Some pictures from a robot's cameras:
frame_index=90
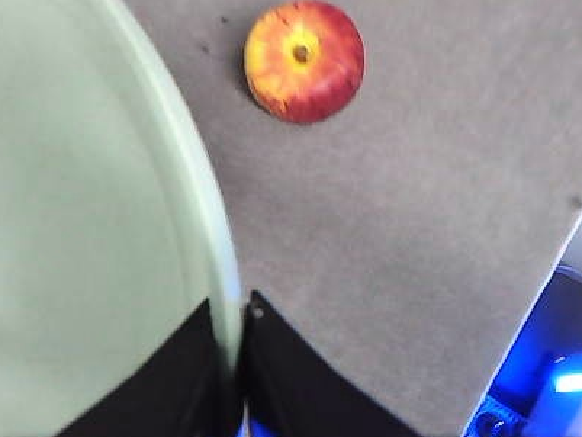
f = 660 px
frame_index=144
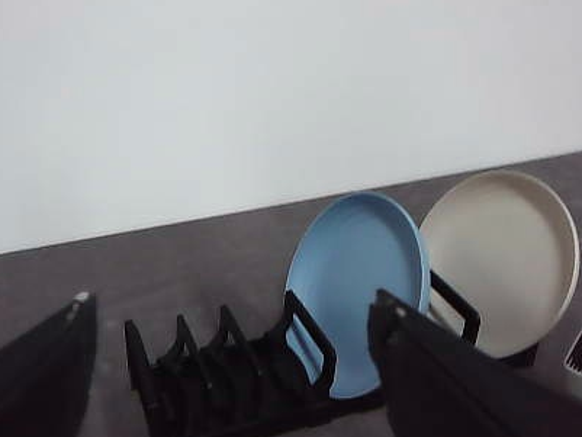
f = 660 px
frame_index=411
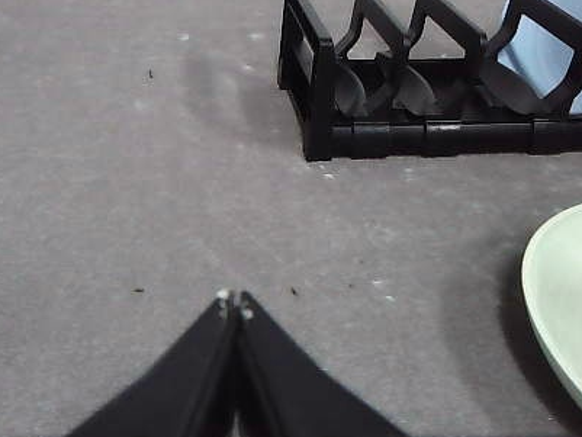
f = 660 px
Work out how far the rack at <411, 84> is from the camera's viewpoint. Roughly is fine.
46 cm.
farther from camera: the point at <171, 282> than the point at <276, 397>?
Yes.
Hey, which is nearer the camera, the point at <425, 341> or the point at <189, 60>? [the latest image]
The point at <425, 341>.
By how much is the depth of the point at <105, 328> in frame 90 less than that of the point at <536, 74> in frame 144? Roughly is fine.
90 cm.
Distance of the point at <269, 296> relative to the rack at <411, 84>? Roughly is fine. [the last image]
22 cm.
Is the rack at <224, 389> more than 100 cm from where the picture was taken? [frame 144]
No.
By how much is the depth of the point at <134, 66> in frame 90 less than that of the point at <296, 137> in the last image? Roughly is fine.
34 cm.
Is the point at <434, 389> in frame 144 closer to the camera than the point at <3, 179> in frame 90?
Yes.
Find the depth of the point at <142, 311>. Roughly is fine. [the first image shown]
15 cm.
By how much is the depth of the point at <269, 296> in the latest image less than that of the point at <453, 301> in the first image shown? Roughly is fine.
9 cm.
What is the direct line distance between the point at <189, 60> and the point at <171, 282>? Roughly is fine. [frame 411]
27 cm.
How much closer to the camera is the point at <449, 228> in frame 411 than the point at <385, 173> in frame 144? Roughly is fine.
69 cm.
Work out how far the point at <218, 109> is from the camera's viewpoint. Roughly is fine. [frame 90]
43 cm.
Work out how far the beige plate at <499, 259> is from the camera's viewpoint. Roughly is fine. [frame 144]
72 cm.
